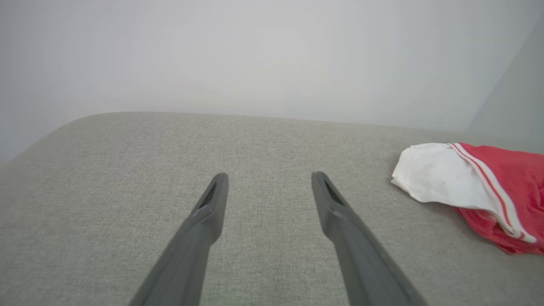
[request] How far is the spot at (304, 109) from me, looking through this camera? Round it.
[reply] Roughly 57 cm
[request] Say how much deeper the spot at (253, 18) sits than the spot at (193, 122). Round it.
[reply] Roughly 9 cm
[request] Distance, the spot at (171, 71) to the spot at (190, 44)? Round it.
[reply] Roughly 8 cm
[request] What's the difference between how far the spot at (171, 71) is and how far the spot at (376, 149) is from the camera? Round it.
[reply] Roughly 17 cm
[request] The spot at (190, 44) and the spot at (242, 217): which one is nearer to the camera?
[reply] The spot at (242, 217)
[request] Give me the direct distance from the spot at (242, 217) to the spot at (304, 109). Round it.
[reply] Roughly 42 cm
